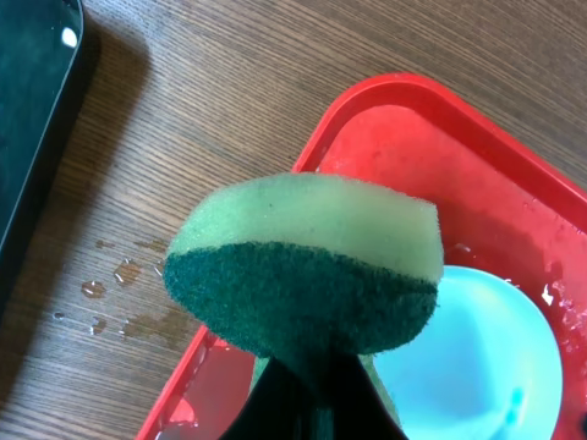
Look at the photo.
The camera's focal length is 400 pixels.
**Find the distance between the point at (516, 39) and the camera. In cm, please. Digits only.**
21.9

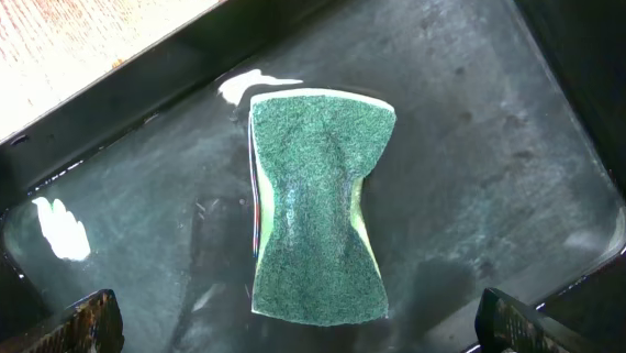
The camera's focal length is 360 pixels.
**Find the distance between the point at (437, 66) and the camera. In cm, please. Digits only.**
16.3

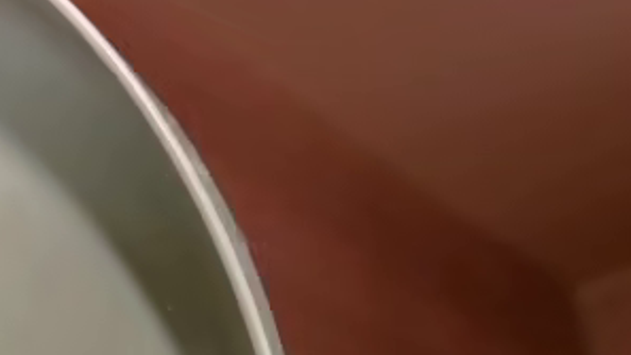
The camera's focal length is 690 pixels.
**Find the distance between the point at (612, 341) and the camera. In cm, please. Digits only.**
82.3

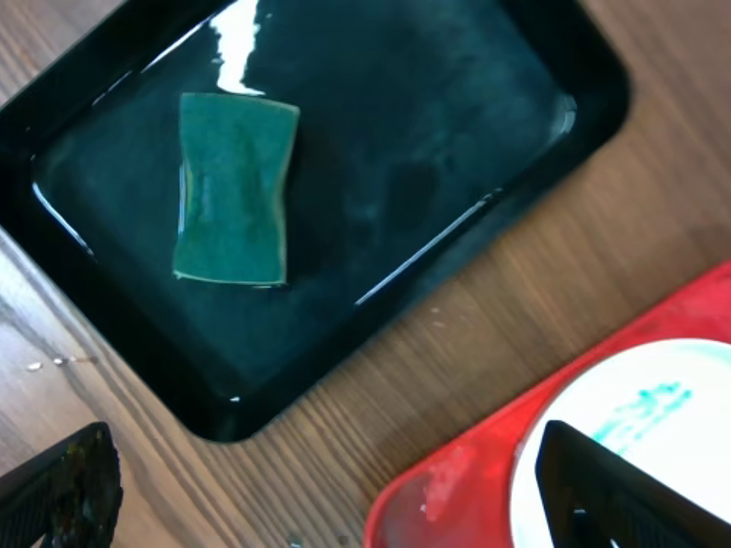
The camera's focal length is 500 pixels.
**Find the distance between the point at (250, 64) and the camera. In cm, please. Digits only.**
25.2

